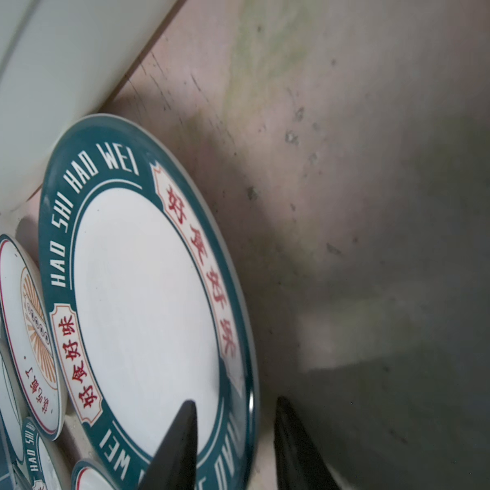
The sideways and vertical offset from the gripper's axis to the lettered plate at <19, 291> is 228 millimetres left and 82 millimetres down.
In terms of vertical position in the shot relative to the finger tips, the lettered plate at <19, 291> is further up.
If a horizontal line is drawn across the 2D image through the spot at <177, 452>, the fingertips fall above it.
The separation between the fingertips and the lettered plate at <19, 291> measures 305 millimetres.
